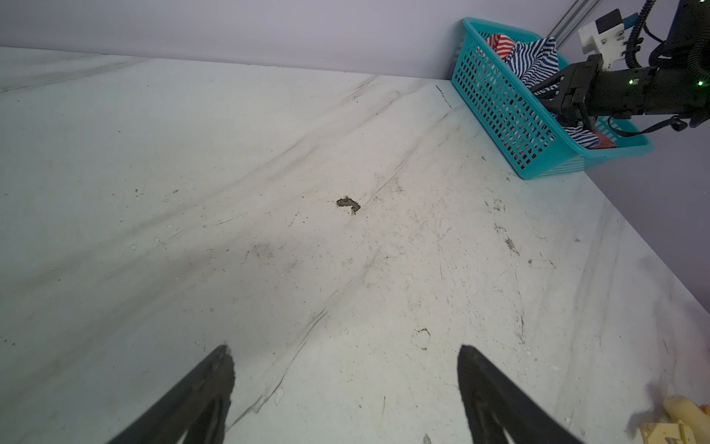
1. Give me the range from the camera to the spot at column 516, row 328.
0.306 metres
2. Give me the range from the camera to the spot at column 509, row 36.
0.546 metres
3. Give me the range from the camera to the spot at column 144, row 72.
0.337 metres
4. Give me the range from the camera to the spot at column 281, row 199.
0.301 metres
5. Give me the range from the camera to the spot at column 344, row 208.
0.321 metres
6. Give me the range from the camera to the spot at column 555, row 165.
0.409 metres
